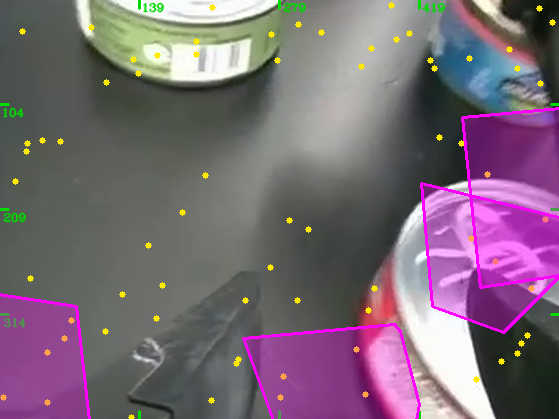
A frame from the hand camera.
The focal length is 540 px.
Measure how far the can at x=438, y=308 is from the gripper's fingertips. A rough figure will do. 40 mm.
